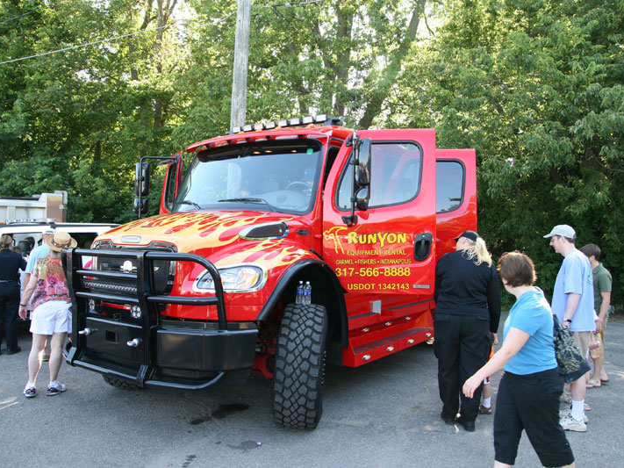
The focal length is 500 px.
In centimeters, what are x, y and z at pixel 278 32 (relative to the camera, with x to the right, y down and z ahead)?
(-94, -567, 1392)

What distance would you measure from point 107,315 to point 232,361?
1364 millimetres

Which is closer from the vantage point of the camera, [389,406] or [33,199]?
[389,406]

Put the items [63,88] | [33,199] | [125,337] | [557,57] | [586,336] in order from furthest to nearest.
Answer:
[63,88]
[33,199]
[557,57]
[586,336]
[125,337]

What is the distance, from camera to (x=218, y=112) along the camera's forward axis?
43.7 feet

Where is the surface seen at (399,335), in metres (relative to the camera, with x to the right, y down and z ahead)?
(1.02, 1.18, 5.78)

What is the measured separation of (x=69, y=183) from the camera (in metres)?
16.7

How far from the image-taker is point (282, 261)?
400 centimetres

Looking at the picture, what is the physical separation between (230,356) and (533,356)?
2030mm

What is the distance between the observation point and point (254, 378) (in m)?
5.92

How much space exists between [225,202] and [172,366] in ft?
6.20

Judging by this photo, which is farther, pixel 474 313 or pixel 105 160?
pixel 105 160

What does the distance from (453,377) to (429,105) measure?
9.69 metres

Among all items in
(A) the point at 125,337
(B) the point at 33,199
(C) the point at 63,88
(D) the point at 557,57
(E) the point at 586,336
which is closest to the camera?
(A) the point at 125,337

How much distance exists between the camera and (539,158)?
9.40 metres

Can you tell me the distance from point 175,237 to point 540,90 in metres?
8.39

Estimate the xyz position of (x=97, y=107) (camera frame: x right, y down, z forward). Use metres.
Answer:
(-7.60, -4.49, 17.50)

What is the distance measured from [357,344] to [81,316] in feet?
8.67

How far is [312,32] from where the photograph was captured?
46.1 ft

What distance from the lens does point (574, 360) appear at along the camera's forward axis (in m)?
3.09

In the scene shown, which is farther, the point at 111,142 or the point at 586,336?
the point at 111,142

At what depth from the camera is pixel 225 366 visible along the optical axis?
3618 millimetres

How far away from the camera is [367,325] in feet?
17.4
